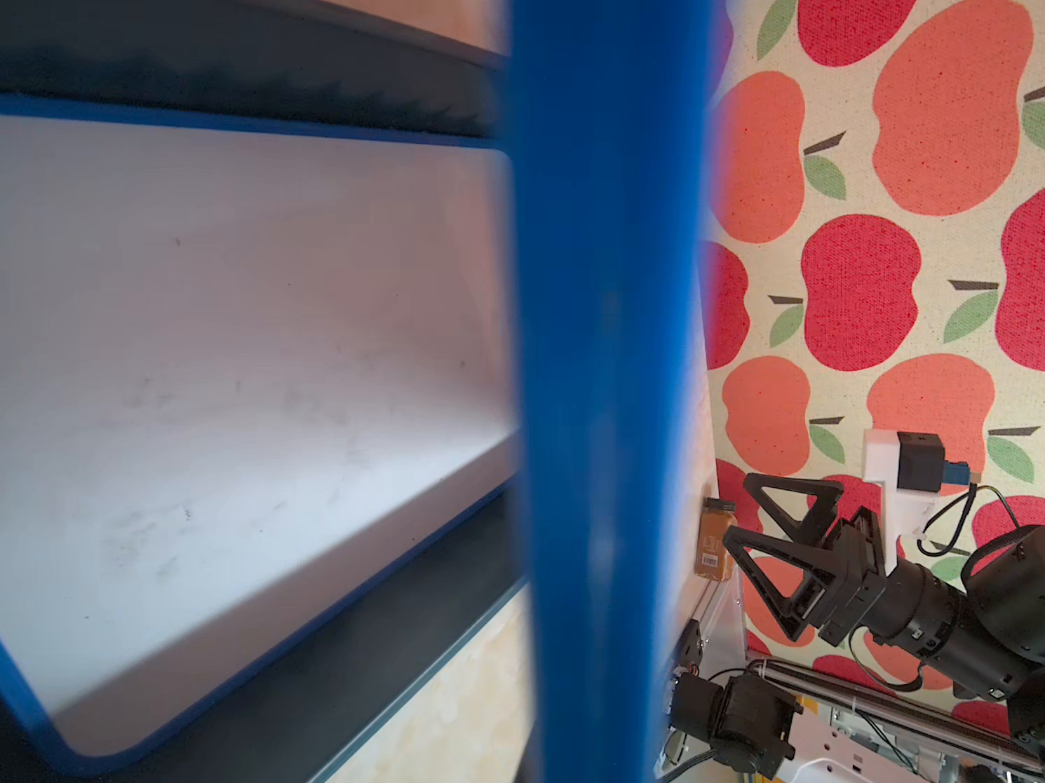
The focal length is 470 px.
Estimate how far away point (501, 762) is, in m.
0.357
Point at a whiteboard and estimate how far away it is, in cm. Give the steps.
Pixel: (217, 410)
Endpoints: (218, 130), (218, 687)
Size in pixels = 687 - 130 = 557 px
Real size ~ 20.9 cm
Depth = focal length * real size / size in pixels = 470 * 20.9 / 557 = 17.6 cm
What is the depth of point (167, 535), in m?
0.177
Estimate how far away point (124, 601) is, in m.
0.169
